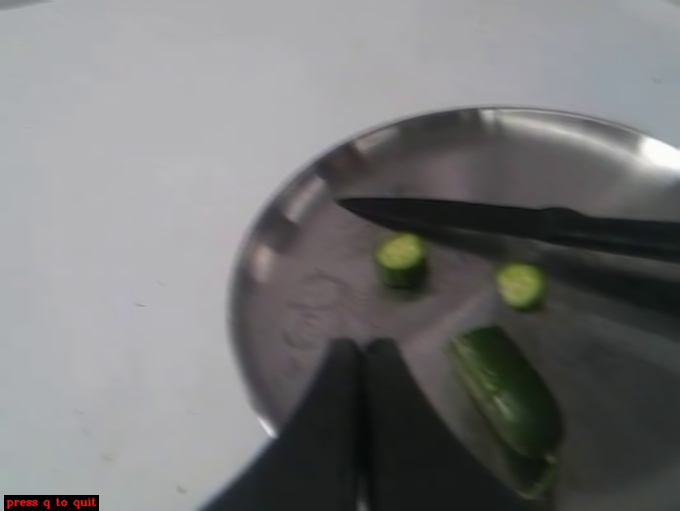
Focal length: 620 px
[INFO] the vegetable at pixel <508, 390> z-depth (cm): 23
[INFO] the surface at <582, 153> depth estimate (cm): 35
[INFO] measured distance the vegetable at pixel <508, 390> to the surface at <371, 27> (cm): 38
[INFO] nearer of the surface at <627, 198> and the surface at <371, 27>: surface at <627, 198>
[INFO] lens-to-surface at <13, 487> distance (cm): 25
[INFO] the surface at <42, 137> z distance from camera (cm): 44
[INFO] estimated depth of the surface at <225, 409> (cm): 26
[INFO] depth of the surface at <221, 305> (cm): 30
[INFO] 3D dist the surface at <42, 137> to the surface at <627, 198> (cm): 38
